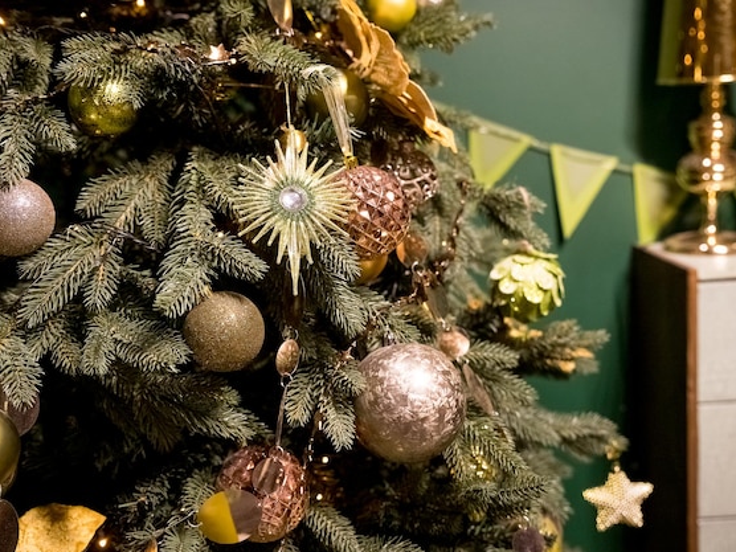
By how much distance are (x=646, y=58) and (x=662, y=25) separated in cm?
9

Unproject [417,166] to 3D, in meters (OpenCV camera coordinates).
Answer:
(0.06, -0.12, 0.91)

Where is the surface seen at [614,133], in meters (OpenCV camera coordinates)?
(0.46, -0.27, 1.52)

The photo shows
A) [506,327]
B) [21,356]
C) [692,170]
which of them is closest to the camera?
[21,356]

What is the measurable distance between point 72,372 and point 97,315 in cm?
6

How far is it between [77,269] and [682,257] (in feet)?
3.29

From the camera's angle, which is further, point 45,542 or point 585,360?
point 585,360

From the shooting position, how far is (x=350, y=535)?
2.76ft

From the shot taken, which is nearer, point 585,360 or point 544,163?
point 585,360

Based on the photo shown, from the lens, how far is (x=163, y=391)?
778 millimetres

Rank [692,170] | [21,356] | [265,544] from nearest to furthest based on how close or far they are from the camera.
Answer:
[21,356], [265,544], [692,170]

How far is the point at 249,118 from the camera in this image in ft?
3.06

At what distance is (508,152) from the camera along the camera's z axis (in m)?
1.50

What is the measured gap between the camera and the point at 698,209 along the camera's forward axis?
1.55 meters

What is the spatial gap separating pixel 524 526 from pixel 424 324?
0.26 metres

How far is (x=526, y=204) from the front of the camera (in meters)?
1.09

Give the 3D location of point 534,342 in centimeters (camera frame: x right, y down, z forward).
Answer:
(24, 9, 115)

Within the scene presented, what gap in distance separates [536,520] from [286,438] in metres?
0.32

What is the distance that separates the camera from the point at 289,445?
3.03 ft

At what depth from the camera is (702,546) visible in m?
1.28

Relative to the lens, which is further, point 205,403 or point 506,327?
point 506,327

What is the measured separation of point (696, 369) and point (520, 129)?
0.54m

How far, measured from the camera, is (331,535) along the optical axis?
33.1 inches
